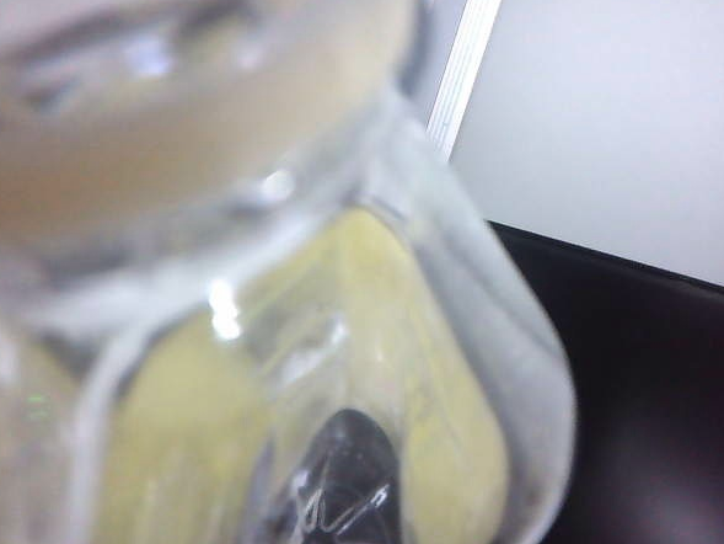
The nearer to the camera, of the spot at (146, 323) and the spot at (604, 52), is the spot at (604, 52).
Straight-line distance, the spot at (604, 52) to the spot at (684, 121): fifty-nine millimetres.
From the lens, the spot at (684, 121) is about three hundred ten millimetres away.
